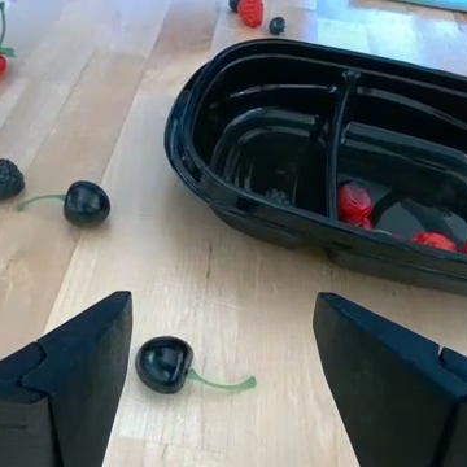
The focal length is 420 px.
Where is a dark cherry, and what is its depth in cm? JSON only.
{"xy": [162, 366], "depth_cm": 17.8}
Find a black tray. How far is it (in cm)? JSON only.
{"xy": [197, 110], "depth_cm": 24.2}
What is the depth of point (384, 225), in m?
0.250
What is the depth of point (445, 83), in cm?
26.4
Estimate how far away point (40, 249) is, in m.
0.228
